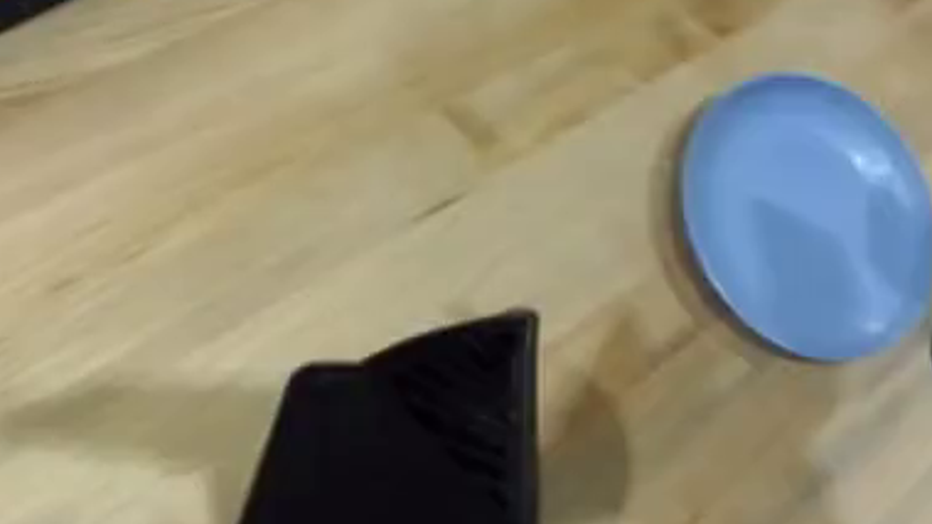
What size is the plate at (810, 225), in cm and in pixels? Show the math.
True size: about 17.6 cm
Edges: (742, 84), (875, 350)
Apparent size = sqrt((875 - 742)^2 + (350 - 84)^2) = 297 px
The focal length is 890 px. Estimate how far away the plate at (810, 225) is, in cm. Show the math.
Depth = focal length * true size / apparent size = 890 * 17.6 / 297 = 52.7 cm
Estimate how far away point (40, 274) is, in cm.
39.6
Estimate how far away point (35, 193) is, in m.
0.404
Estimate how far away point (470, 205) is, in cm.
47.5
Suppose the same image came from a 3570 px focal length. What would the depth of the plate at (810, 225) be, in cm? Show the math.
Depth = focal length * true size / apparent size = 3570 * 17.6 / 297 = 211.6 cm
